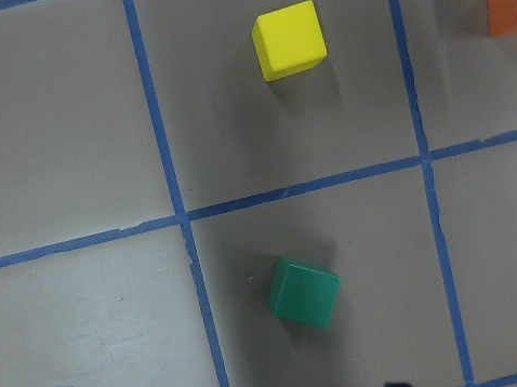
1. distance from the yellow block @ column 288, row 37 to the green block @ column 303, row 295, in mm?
It comes to 223mm.
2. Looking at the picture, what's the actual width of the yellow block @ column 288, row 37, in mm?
About 57mm, judging by the image.
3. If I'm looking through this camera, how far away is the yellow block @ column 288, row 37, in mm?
Looks like 427mm.
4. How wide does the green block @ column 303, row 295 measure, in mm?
Approximately 58mm.
